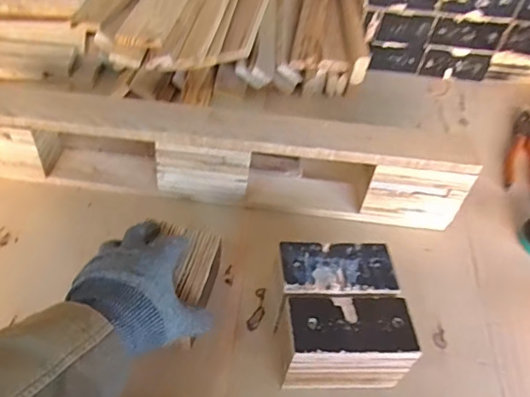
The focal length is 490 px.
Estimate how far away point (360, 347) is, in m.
0.47
